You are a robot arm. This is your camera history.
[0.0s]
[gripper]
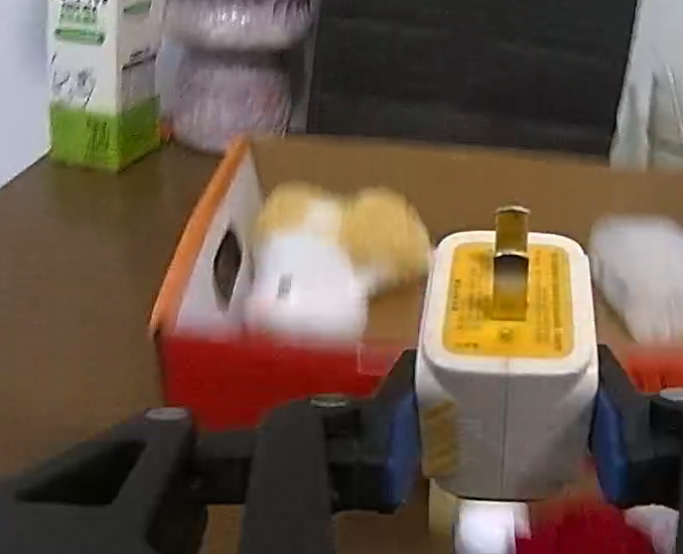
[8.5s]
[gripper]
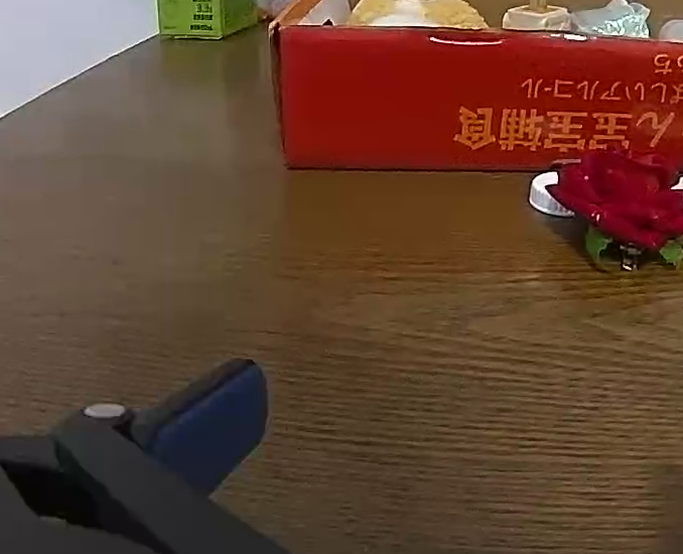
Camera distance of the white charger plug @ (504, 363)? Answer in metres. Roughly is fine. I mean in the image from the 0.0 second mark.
0.12 m
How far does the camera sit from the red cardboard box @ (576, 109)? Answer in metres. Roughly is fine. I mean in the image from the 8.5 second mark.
0.34 m
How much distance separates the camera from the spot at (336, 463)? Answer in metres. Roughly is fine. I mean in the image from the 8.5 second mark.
0.20 m
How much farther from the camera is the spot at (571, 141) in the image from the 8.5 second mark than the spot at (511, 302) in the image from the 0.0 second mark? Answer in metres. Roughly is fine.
0.22 m
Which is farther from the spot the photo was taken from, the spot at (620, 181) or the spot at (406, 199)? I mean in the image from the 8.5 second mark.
the spot at (406, 199)
